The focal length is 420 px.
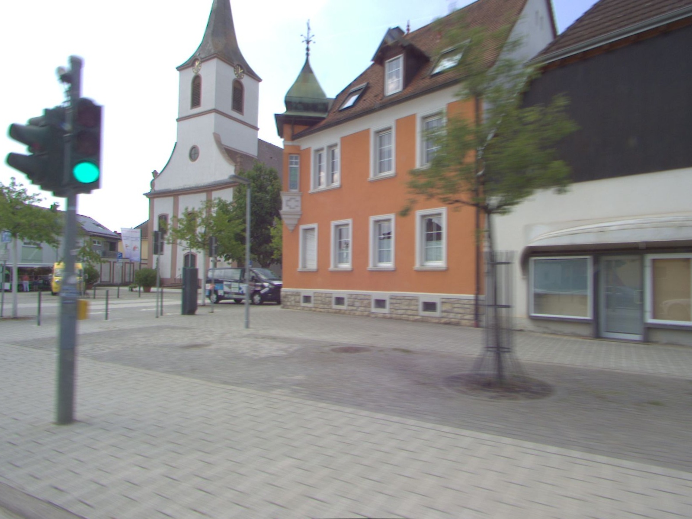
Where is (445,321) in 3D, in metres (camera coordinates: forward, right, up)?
(13.78, 3.26, -1.97)

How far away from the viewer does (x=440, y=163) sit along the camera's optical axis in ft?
18.5

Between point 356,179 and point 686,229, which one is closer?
point 686,229

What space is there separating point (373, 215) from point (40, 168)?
12.8m

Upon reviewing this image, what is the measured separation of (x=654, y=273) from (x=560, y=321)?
2.41 meters

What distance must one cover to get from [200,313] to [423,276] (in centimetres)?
916

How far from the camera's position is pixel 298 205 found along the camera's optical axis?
19.6 metres

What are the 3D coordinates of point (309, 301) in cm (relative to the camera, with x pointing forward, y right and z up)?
(1902, -162, -179)

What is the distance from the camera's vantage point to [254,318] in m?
15.1

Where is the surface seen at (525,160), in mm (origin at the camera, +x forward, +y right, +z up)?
(5370, 2304, 1214)

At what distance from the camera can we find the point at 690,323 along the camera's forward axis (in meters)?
9.14

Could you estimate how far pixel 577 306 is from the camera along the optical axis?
1099 centimetres

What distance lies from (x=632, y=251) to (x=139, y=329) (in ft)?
42.0

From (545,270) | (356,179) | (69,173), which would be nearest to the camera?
(69,173)

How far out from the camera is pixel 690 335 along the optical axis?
9219 millimetres

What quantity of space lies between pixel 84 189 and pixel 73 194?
24cm

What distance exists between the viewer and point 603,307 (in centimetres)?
1080

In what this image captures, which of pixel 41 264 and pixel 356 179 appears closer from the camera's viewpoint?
pixel 356 179

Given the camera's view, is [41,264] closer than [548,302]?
No

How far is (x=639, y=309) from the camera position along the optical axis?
10.3 metres

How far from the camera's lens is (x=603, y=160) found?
1070 cm

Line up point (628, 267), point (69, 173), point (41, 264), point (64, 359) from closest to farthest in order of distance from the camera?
point (69, 173) < point (64, 359) < point (628, 267) < point (41, 264)

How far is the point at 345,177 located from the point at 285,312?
596 cm
